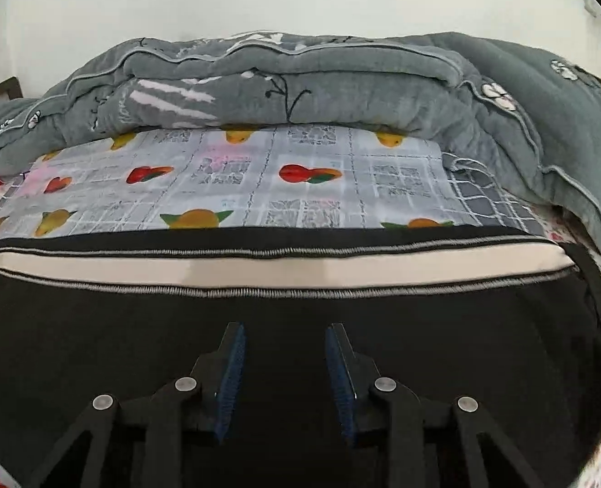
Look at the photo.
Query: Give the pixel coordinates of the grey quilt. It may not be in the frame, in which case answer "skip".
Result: (325,82)
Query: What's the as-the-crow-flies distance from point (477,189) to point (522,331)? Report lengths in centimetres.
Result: 25.5 centimeters
